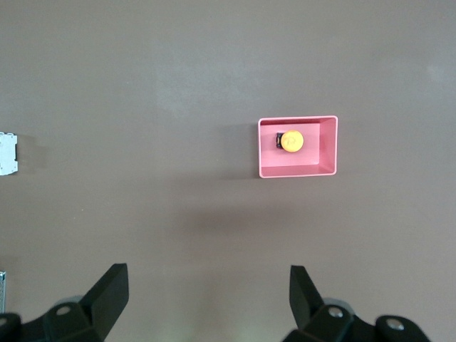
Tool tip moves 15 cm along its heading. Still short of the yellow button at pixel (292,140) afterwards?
Yep.
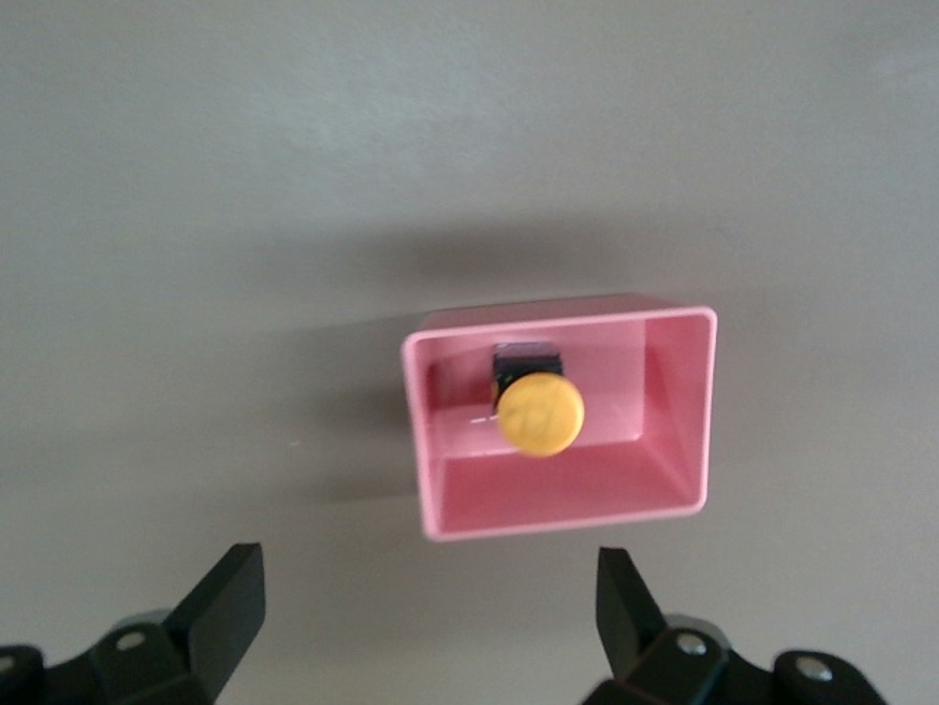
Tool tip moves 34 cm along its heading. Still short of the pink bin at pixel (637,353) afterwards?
Nope.
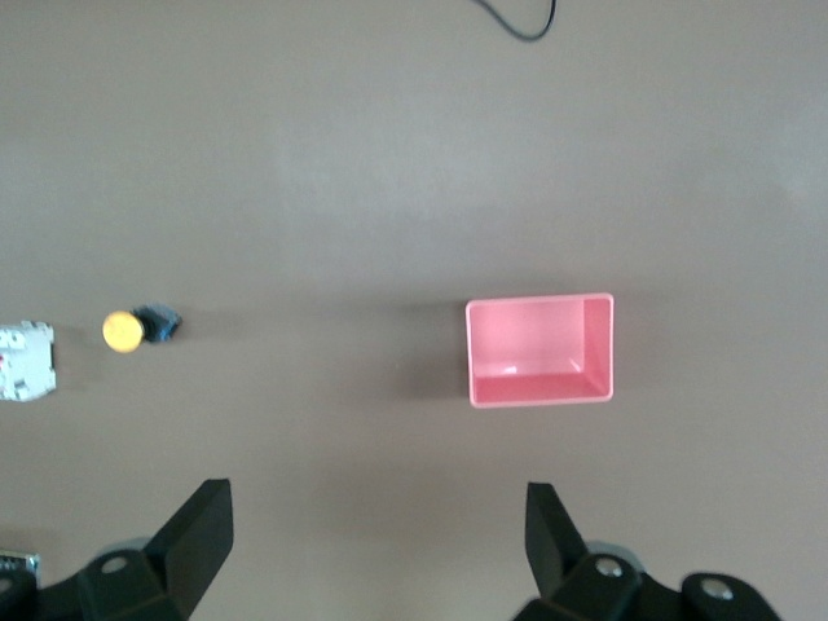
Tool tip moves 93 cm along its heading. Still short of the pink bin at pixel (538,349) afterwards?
Nope.
